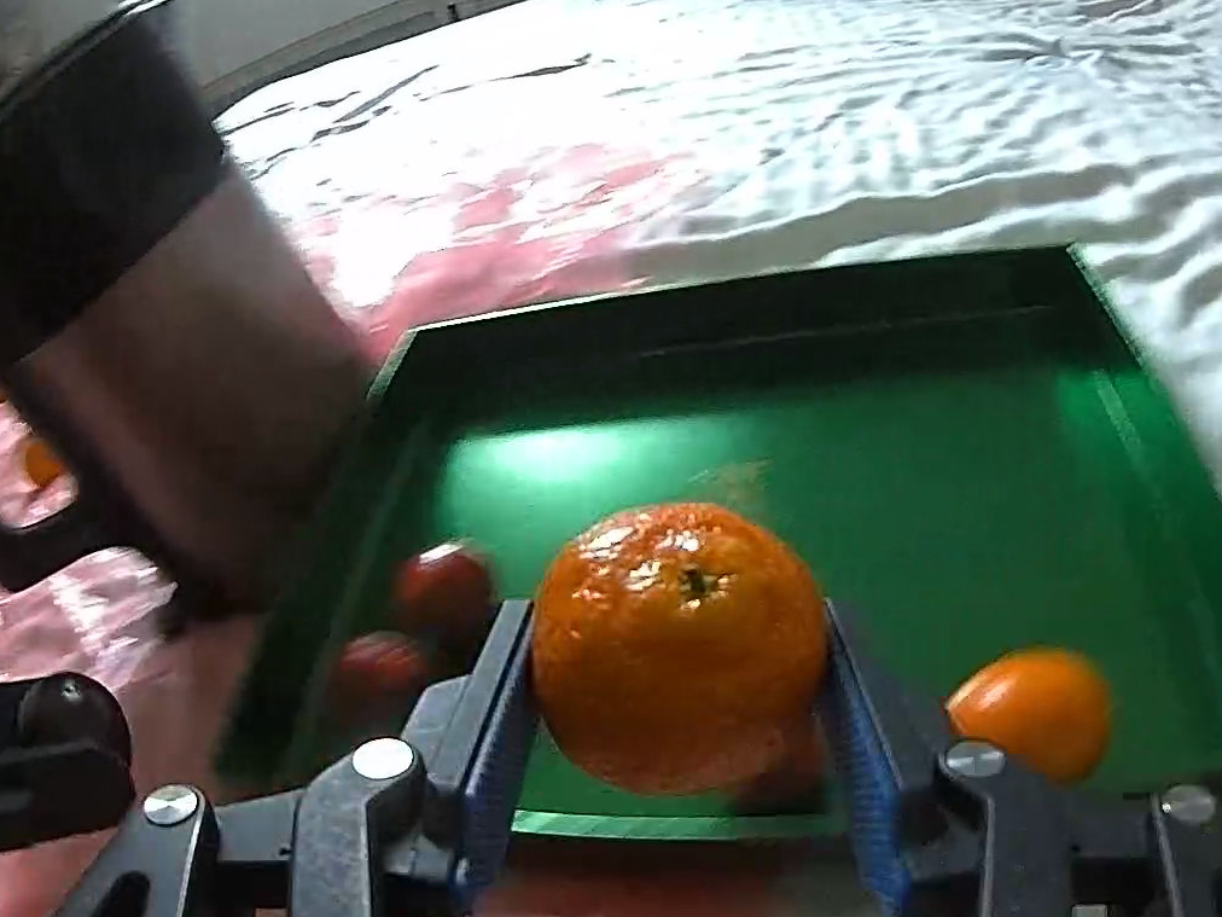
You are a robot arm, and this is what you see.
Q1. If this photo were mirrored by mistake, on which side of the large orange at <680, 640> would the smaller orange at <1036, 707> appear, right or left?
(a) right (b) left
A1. b

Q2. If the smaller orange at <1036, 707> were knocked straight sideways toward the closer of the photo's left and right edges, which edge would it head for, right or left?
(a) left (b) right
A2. b

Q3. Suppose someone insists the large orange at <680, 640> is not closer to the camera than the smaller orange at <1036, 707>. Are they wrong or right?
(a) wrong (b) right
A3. a

